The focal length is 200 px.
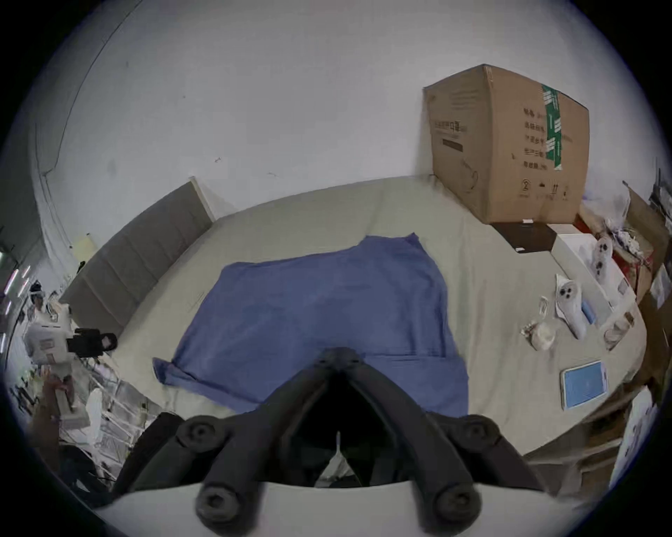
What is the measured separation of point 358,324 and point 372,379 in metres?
0.284

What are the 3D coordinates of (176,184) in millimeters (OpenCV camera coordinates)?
(-1225, -648, 1110)

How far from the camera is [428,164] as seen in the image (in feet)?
3.076

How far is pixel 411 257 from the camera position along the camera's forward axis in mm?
439

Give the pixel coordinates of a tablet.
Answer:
[585,383]

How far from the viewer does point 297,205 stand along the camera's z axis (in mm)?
963

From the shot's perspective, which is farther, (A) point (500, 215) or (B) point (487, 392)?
(A) point (500, 215)

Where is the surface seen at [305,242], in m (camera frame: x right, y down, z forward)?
(-0.099, -0.085, 0.643)

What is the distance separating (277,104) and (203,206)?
0.856 m

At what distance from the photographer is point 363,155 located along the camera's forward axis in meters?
0.958

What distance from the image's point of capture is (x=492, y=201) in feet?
1.527

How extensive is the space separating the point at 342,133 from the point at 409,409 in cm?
113.2

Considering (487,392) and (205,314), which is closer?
(487,392)

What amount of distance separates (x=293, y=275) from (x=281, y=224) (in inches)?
15.26

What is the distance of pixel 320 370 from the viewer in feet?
0.285

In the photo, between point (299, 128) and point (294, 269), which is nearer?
point (294, 269)

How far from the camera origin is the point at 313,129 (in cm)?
88.9

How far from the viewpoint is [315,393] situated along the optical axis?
0.071 metres
